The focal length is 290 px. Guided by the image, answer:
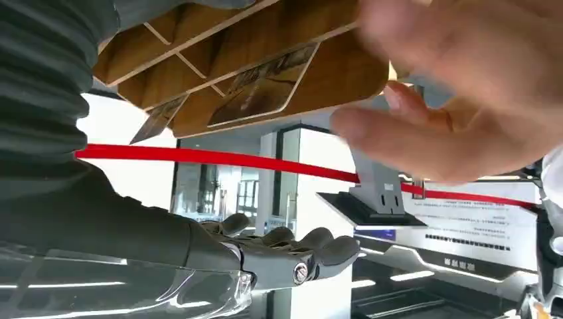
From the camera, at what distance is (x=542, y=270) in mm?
1416

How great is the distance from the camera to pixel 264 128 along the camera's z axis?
13.743 ft

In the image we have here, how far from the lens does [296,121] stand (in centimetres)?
371.8

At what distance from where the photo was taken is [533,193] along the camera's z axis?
259.44 inches
